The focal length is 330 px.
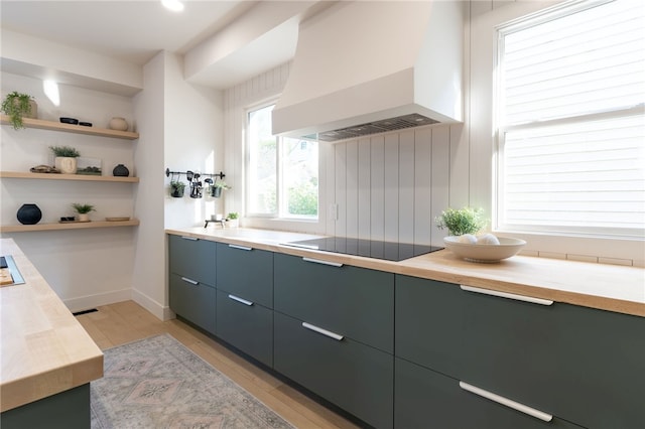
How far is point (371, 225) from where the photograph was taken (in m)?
2.34

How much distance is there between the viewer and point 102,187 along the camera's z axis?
3.65 metres

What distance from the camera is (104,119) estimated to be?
3648 millimetres

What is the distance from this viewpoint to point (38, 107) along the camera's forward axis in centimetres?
324

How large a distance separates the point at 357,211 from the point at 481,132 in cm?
97

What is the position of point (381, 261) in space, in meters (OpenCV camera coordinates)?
(0.27, 0.21, 1.50)

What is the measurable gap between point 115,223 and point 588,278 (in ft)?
12.9

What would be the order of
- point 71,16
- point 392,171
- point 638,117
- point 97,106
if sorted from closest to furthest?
point 638,117 < point 392,171 < point 71,16 < point 97,106

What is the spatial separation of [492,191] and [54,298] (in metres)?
1.95

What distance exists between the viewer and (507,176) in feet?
5.95

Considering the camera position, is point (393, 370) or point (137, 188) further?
point (137, 188)

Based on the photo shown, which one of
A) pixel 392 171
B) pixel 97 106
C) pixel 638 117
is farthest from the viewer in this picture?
pixel 97 106

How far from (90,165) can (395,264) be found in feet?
11.7

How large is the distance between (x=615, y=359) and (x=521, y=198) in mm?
986

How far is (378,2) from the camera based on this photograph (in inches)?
70.2

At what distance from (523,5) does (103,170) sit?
3.99 m

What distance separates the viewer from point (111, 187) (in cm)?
372

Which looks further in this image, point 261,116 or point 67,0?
point 261,116

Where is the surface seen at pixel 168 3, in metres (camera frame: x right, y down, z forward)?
(-1.12, -1.54, 2.41)

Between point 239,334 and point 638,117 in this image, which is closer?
point 638,117

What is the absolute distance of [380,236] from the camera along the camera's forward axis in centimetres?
228

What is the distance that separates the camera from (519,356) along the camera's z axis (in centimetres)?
112

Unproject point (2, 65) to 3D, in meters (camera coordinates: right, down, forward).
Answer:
(-2.86, -1.33, 2.95)
